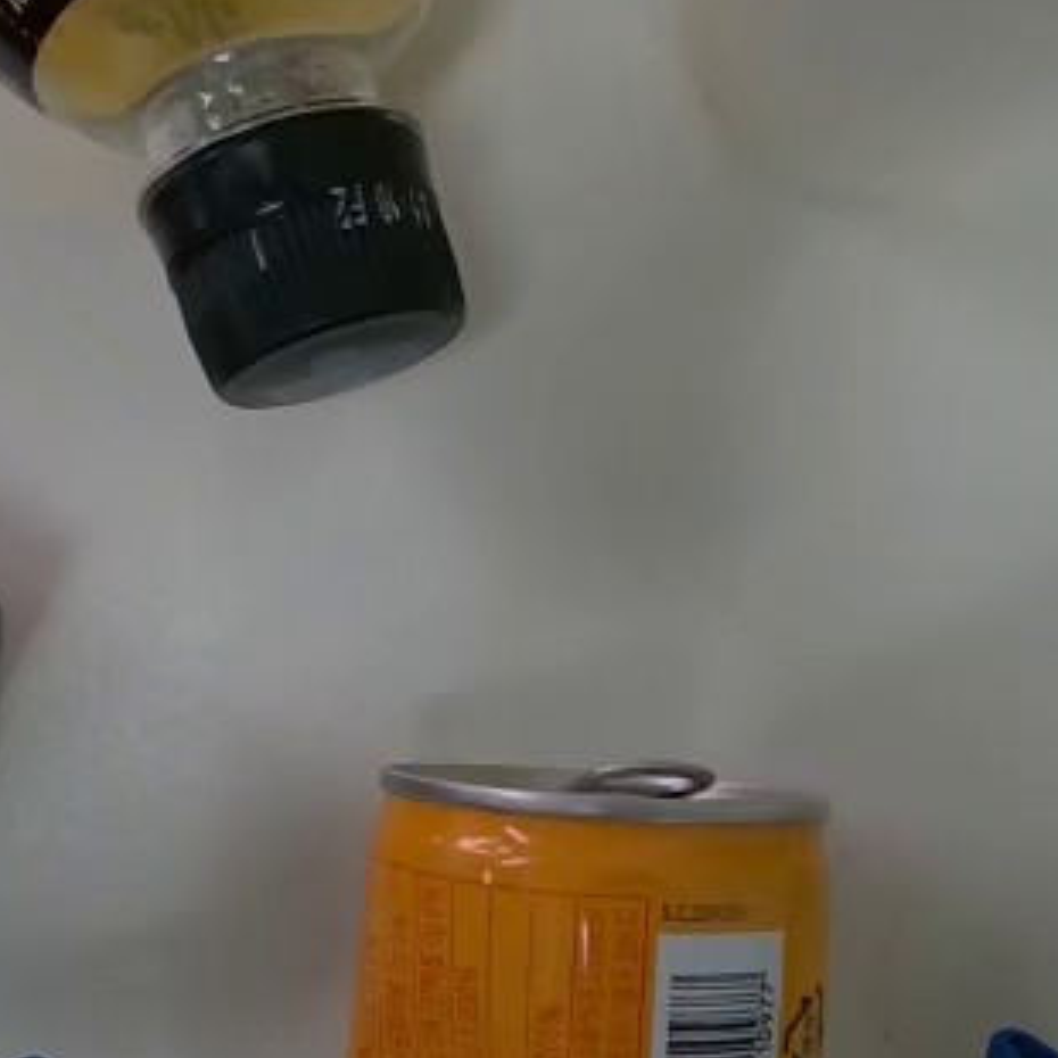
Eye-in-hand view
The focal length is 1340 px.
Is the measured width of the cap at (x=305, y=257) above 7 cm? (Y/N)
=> N
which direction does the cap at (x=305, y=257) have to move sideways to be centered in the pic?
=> Right
